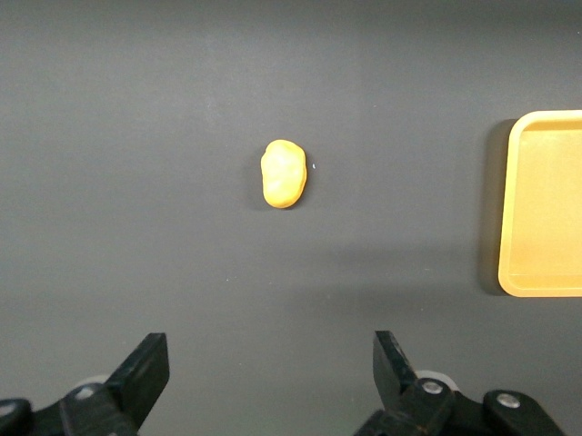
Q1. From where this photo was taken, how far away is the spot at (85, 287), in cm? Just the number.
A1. 55.8

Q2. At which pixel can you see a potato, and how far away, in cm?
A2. (285, 173), 47.0 cm

